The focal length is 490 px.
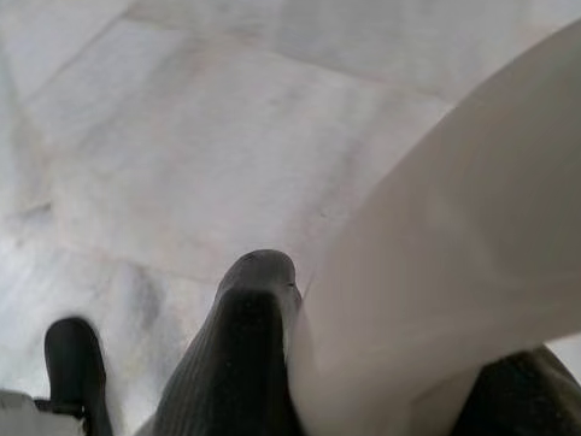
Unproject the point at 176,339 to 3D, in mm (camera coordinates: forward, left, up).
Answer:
(638, 151, -160)

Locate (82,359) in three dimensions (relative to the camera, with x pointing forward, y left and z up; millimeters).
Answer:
(594, 258, -176)

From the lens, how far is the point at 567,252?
2.61 inches

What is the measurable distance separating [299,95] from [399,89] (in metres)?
0.138

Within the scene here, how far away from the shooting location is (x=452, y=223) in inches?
2.87

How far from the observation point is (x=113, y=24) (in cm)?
68.2

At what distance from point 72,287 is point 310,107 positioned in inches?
15.76

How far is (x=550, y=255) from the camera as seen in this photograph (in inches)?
2.63

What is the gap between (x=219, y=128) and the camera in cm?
66.8

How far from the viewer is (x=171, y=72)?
674mm

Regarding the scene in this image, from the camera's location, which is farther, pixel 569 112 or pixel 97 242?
pixel 97 242

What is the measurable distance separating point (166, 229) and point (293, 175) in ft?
0.606

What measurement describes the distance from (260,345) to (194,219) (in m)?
0.605

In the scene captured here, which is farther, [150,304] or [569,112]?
[150,304]

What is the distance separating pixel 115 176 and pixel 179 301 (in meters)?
0.192

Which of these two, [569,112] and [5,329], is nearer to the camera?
[569,112]

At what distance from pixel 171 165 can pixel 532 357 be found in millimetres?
632

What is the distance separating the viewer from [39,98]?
0.676m

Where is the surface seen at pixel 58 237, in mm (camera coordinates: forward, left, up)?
(657, 316, -27)

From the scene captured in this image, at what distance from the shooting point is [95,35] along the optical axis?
0.682m

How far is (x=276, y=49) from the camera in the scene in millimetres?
678
